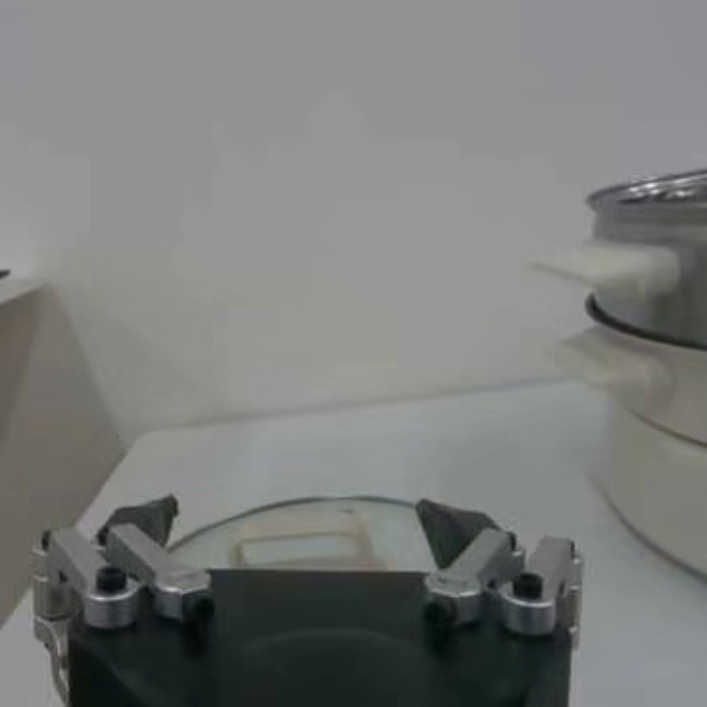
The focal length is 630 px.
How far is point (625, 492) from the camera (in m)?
0.422
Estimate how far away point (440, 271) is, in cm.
68.2
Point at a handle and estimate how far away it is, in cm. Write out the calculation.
Pixel: (623, 268)
Edge pixels: (538, 263), (678, 274)
Apparent size = √((678 - 538)² + (274 - 263)²) = 140 px
Physical size ≈ 8.1 cm
Distance = focal length × physical size / apparent size = 630 × 8.1 / 140 = 36.5 cm
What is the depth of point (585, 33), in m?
0.613
